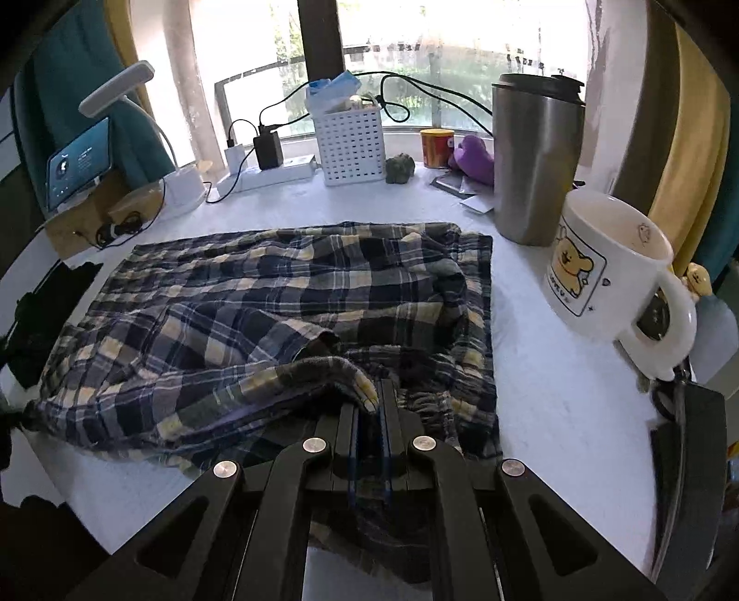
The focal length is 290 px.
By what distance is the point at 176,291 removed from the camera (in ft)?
0.784

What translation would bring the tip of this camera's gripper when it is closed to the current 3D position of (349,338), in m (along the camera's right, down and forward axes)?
(-0.012, -0.023, 0.042)

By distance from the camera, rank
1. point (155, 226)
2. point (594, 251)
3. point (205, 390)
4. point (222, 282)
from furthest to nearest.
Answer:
point (155, 226)
point (222, 282)
point (594, 251)
point (205, 390)

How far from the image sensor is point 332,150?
35.7 cm

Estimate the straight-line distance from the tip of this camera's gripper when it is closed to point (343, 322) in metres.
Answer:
0.061

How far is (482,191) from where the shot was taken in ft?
1.022

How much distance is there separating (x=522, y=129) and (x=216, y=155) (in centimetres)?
220.1

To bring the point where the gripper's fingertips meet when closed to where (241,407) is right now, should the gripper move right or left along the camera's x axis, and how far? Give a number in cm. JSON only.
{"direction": "left", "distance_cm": 5.2}

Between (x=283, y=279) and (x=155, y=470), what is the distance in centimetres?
18.0

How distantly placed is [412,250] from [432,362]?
3.34 inches

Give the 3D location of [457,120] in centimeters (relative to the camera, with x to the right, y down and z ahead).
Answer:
(65.6, -141.1, 163.3)

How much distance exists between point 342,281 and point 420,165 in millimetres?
338

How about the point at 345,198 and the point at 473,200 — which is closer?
the point at 473,200

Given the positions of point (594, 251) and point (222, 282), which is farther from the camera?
point (222, 282)

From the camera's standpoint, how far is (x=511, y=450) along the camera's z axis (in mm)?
127

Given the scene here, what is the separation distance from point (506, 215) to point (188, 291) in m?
0.319

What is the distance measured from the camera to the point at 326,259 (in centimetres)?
22.4

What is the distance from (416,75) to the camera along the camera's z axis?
1378mm

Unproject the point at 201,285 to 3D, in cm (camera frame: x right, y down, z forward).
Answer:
(-16.0, -3.0, 23.9)

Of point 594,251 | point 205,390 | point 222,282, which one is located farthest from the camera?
point 222,282

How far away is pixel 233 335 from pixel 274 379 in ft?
0.194

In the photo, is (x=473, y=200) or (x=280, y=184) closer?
(x=473, y=200)

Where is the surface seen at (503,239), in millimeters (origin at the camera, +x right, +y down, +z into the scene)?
(137, -77, 256)

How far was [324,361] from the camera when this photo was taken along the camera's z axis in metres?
0.108

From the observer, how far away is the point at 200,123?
1.431 m

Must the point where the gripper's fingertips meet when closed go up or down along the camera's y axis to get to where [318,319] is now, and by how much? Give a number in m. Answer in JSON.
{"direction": "up", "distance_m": 0.034}

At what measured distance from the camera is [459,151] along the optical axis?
0.334 m
